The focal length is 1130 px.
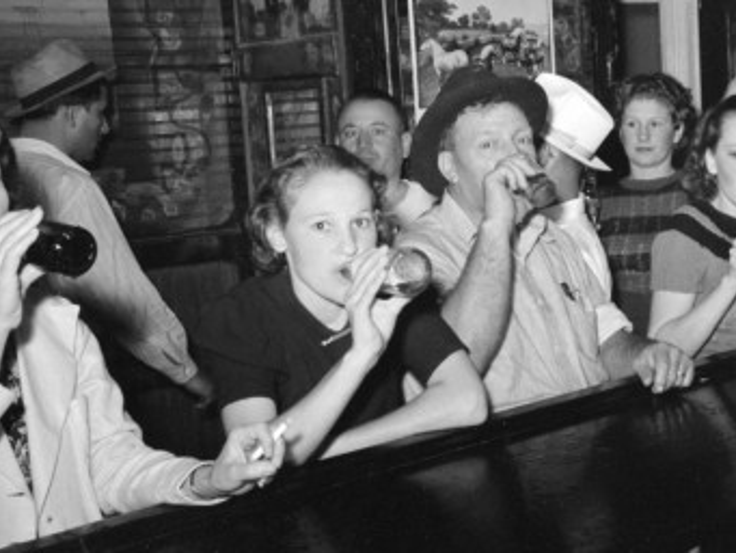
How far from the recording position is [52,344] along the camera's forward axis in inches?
77.2

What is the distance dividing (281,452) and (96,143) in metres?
2.86

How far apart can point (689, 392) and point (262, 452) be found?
3.55 feet

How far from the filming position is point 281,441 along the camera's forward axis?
1618 millimetres

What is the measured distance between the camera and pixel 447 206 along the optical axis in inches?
107

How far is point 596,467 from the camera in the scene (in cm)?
188

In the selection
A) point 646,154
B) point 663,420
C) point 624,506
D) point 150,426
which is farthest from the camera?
point 150,426

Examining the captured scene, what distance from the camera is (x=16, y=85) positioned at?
4277 millimetres

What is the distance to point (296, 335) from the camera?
213 cm

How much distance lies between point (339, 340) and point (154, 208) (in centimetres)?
284

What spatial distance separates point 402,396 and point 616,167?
280 cm

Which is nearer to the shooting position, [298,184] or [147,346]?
[298,184]

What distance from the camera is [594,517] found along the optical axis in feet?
5.46

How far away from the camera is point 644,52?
5274 millimetres

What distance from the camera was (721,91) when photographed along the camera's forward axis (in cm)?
517

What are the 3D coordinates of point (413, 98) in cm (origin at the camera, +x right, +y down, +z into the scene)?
(17, -66, 423)

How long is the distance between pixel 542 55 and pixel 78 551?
3284 mm

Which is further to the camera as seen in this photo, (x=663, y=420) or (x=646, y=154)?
(x=646, y=154)

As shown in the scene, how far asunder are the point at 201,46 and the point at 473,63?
1245mm

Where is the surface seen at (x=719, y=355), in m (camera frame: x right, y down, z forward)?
(0.80, 0.18, 2.52)

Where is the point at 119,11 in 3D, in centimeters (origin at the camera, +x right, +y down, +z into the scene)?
(-99, -106, 470)

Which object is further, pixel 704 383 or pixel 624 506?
pixel 704 383

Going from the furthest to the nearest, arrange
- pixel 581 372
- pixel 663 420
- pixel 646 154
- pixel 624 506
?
pixel 646 154, pixel 581 372, pixel 663 420, pixel 624 506
